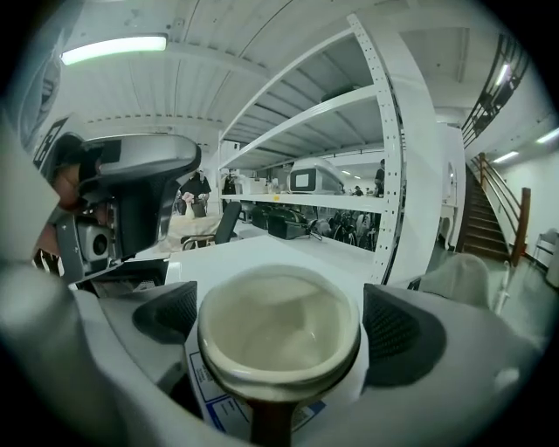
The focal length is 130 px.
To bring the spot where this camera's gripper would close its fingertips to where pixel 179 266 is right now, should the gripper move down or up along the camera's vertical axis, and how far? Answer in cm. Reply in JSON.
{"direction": "down", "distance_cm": 3.8}

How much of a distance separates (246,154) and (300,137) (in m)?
0.544

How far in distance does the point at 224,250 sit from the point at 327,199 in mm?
418

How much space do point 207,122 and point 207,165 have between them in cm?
197.7

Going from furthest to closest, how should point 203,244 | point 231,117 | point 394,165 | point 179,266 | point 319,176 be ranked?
1. point 231,117
2. point 203,244
3. point 319,176
4. point 394,165
5. point 179,266

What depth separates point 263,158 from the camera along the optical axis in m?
1.318

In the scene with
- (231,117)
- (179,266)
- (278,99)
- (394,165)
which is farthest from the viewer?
(231,117)

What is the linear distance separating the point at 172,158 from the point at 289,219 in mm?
1016

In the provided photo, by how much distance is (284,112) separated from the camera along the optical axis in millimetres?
1051

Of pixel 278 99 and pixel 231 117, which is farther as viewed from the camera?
pixel 231 117

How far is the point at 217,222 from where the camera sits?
1.487m

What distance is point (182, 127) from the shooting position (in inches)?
97.95

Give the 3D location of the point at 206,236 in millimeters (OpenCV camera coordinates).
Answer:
(-708, 152, 1192)

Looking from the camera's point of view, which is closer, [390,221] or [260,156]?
[390,221]

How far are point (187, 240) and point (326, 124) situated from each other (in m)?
1.357

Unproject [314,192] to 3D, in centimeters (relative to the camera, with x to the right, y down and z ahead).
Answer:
(20.6, -16.6, 74.9)

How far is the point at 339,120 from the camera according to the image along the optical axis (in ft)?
1.803

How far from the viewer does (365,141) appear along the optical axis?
0.756 m

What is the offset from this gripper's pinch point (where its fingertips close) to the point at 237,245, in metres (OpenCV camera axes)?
(-0.103, 0.013, 0.228)

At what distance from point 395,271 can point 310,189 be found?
75.3 centimetres

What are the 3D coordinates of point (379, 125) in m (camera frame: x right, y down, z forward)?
(0.537, -0.510, 0.508)

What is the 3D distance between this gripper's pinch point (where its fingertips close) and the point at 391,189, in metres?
0.435

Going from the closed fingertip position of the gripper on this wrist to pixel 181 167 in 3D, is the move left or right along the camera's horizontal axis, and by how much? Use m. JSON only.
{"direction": "left", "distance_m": 0.067}

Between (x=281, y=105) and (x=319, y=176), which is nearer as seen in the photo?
(x=319, y=176)

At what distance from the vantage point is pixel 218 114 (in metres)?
2.300

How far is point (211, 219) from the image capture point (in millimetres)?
1458

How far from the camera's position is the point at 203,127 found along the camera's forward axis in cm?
244.4
